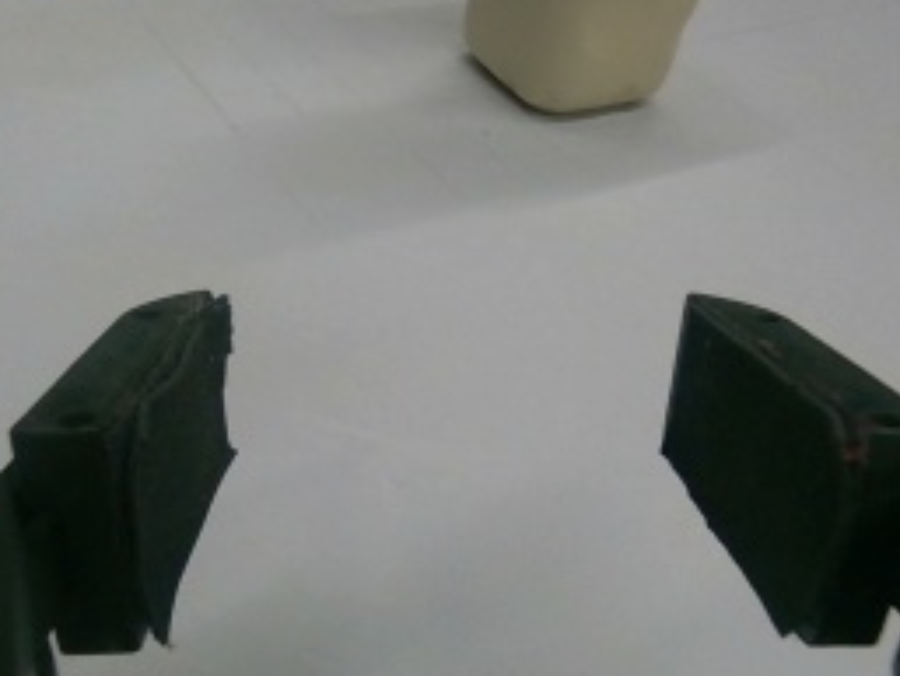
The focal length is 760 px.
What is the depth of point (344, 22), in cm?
38.5
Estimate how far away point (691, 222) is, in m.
0.30
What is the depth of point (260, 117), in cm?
31.6
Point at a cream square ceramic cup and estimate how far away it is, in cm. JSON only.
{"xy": [572, 36], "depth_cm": 31.1}
